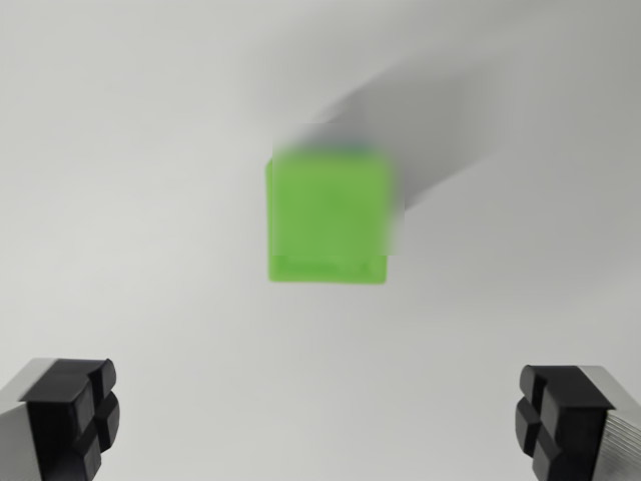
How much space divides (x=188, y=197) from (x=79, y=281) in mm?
96

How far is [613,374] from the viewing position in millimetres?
363

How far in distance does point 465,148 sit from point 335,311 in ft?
0.447

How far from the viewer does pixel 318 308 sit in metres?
0.347

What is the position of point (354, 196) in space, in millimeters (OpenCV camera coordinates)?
(11, -20, 221)

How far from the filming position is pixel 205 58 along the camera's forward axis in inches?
11.81

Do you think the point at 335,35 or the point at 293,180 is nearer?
the point at 293,180

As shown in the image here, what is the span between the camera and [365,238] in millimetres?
226

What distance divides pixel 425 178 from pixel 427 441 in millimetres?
197

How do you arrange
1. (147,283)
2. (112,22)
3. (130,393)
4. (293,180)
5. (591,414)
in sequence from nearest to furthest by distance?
(591,414) < (293,180) < (112,22) < (147,283) < (130,393)

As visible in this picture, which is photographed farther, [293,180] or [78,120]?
[78,120]

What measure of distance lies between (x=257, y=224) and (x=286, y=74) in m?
0.095

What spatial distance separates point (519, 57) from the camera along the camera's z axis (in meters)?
0.301

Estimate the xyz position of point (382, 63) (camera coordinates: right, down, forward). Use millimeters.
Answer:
(32, -106, 301)

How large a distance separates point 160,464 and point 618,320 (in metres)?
0.345

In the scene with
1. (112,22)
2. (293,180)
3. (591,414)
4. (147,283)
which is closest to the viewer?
(591,414)

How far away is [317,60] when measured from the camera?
0.301 meters

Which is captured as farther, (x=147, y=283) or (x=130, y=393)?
(x=130, y=393)

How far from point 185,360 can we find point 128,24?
8.61 inches

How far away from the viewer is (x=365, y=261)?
0.752 ft

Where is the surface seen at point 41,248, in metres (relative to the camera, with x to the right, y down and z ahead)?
(-0.187, 0.004, 0.334)

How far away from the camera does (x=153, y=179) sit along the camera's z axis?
0.321m

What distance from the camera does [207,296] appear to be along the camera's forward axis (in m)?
0.344
